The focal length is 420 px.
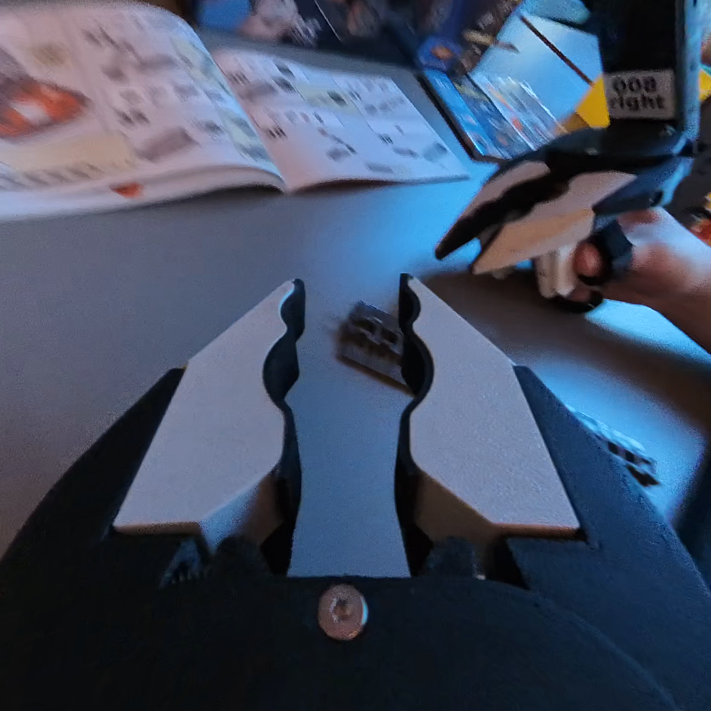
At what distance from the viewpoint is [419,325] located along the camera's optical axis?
0.349 feet

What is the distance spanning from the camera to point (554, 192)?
0.841 feet

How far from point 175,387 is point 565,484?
0.251 ft

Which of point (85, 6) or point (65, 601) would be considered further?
point (85, 6)

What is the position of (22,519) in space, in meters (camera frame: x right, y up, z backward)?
(-0.097, -0.047, -0.127)

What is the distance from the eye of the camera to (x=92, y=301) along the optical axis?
0.536ft

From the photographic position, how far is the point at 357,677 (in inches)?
1.90

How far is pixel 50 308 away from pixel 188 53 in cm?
17.2

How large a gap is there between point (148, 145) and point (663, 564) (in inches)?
9.19

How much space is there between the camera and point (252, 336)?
4.09 inches

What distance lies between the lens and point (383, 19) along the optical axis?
0.339 meters

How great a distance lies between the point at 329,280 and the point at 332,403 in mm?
70

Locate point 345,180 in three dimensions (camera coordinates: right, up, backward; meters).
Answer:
(-0.006, 0.117, -0.268)

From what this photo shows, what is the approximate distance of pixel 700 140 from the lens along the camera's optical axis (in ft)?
1.064

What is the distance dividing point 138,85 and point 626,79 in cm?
27.3

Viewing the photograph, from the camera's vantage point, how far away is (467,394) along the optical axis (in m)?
0.088

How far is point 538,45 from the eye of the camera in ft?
2.235

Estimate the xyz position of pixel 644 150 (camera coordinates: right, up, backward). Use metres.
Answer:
(0.159, 0.113, -0.220)

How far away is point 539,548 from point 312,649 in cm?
3.4
